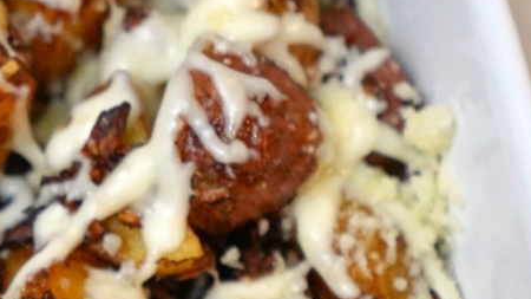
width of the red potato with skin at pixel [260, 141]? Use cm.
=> roughly 2.6 centimeters
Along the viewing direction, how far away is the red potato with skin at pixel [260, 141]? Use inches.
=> The depth is 17.2 inches.
